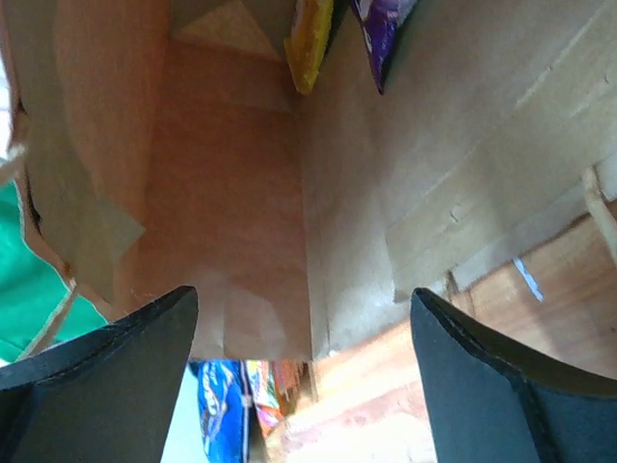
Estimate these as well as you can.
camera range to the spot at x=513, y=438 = 7.0 centimetres
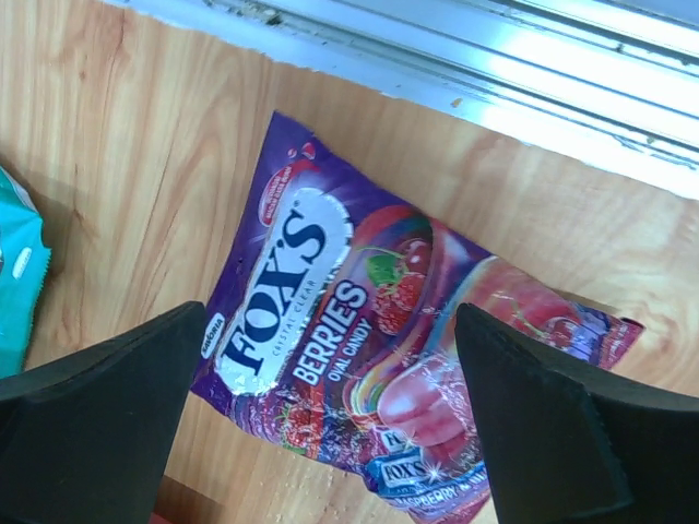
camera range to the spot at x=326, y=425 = 17.8 centimetres
